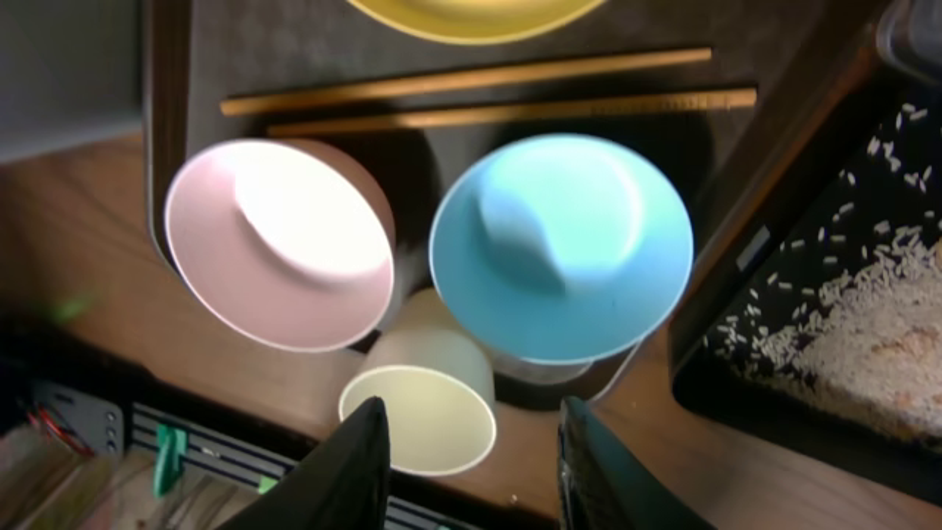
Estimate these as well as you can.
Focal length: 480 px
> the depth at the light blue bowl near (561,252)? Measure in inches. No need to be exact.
The depth of the light blue bowl near (561,252) is 11 in.
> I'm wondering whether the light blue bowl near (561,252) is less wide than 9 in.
Yes.
